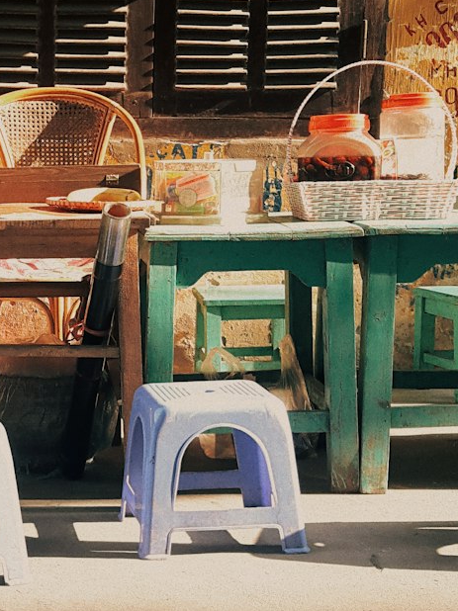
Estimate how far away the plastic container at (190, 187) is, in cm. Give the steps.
Endpoints: (153, 191), (220, 191)
Real size ≈ 22.3 cm
Apparent size = 220 - 153 = 67 px
Focal length ≈ 1500 px
Depth = focal length * real size / apparent size = 1500 * 22.3 / 67 = 499.3 cm
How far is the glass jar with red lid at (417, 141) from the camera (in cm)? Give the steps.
Endpoints: (413, 92), (413, 178)
Real size ≈ 28.3 cm
Apparent size = 178 - 92 = 86 px
Depth = focal length * real size / apparent size = 1500 * 28.3 / 86 = 493.6 cm
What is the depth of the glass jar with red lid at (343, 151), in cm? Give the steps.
Endpoints: (297, 154), (381, 154)
Real size ≈ 27.2 cm
Apparent size = 381 - 297 = 84 px
Depth = focal length * real size / apparent size = 1500 * 27.2 / 84 = 485.7 cm
